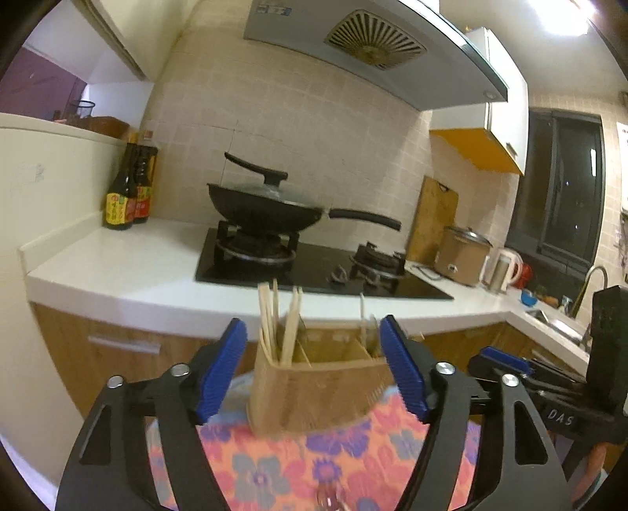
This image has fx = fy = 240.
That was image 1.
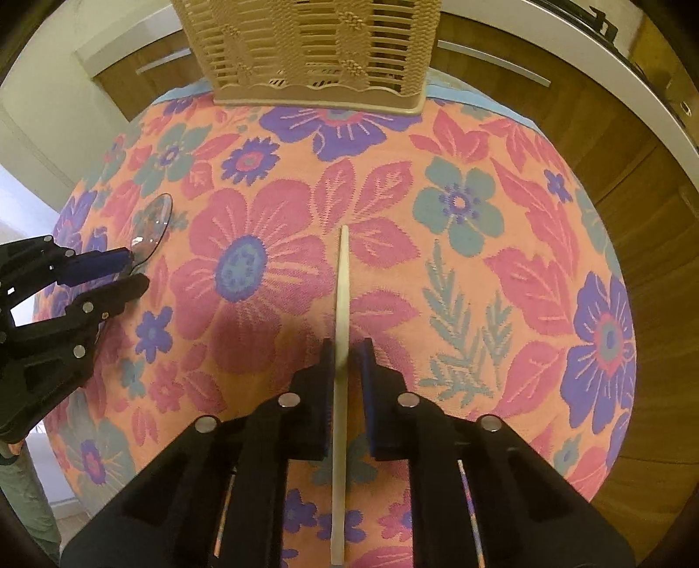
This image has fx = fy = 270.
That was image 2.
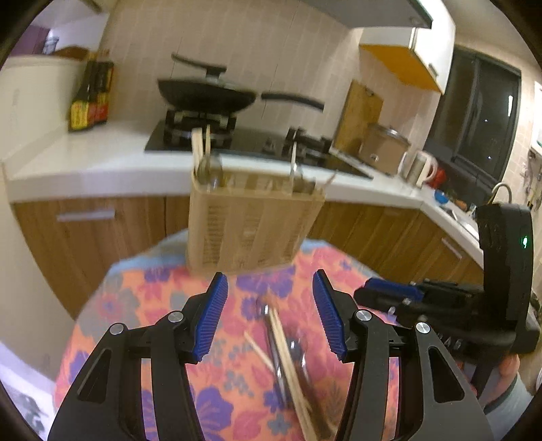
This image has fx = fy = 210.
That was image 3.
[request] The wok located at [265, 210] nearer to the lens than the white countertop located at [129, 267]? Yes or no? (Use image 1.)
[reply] no
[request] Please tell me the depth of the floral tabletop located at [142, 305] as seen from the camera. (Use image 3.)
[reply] 22.1 centimetres
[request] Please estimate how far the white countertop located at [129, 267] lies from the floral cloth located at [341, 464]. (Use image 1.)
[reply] 47.1 centimetres
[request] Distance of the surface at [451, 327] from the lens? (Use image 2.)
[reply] 13.1 centimetres
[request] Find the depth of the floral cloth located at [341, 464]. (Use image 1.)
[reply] 23.4 centimetres
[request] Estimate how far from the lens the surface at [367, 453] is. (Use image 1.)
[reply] 25.7 centimetres
